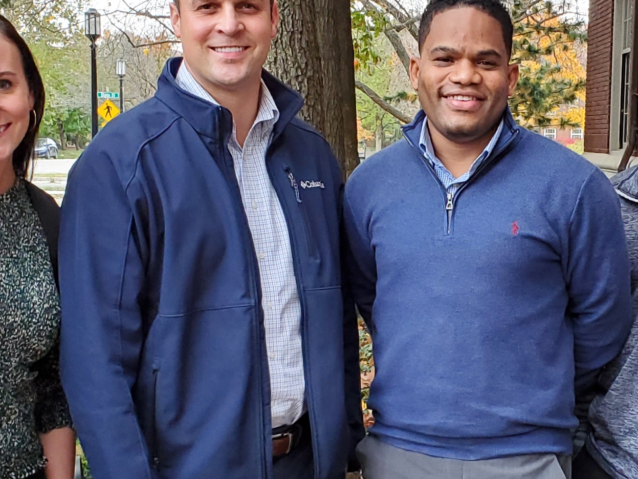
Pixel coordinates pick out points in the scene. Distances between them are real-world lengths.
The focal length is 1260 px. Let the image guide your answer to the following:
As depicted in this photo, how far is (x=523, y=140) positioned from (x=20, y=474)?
4.53ft

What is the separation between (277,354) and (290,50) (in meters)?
2.55

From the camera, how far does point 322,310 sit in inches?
115

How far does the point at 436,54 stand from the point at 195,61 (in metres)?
0.56

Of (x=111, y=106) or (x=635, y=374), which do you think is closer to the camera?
(x=635, y=374)

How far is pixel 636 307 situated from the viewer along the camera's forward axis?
3.06m

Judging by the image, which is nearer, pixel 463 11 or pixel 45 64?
pixel 463 11

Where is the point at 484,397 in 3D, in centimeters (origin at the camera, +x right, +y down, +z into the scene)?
(38, 36, 287)

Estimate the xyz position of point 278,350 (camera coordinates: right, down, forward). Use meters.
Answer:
(-0.09, 0.25, 2.89)

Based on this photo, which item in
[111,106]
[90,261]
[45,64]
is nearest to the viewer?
[90,261]

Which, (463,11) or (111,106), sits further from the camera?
(111,106)

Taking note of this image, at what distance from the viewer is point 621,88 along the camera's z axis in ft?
61.6

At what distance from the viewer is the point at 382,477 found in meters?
3.00

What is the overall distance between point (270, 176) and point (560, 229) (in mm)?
687

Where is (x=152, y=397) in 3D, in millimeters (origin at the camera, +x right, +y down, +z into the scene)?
(-351, 338, 2736)

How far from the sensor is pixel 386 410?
300cm

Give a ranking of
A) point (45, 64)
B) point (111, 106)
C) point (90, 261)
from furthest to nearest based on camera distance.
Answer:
point (45, 64), point (111, 106), point (90, 261)

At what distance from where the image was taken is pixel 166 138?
2.81 meters

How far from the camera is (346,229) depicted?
317 cm

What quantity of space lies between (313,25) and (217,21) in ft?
7.93

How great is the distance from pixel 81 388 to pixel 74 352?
0.25 ft

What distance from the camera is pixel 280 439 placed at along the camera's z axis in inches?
114

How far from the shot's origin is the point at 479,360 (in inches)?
113
